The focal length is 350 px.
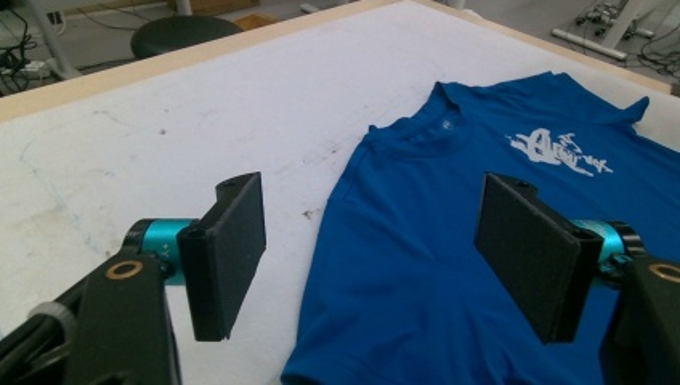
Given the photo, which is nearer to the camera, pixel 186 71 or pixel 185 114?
pixel 185 114

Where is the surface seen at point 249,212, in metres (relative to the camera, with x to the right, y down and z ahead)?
(-0.025, 0.006, 0.096)

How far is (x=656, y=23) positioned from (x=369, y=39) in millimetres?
3163

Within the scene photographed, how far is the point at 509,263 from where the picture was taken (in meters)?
0.093

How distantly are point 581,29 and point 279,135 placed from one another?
3.119 meters

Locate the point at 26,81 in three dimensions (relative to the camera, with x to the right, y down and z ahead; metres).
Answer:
(-1.305, -0.464, 1.439)

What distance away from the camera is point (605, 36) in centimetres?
244.7

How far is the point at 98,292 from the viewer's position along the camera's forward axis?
60mm

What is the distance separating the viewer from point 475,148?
0.324 metres

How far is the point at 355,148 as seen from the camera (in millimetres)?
314

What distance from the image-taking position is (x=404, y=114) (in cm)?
35.9

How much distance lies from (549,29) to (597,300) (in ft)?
9.543

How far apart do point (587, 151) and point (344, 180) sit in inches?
9.82

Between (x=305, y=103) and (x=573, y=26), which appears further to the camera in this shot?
(x=573, y=26)

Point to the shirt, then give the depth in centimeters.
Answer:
(417, 241), 24.1 centimeters

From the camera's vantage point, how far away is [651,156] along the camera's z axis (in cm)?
34.1

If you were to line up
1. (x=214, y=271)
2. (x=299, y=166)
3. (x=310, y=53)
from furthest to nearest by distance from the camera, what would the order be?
1. (x=310, y=53)
2. (x=299, y=166)
3. (x=214, y=271)

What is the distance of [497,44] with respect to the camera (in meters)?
0.522
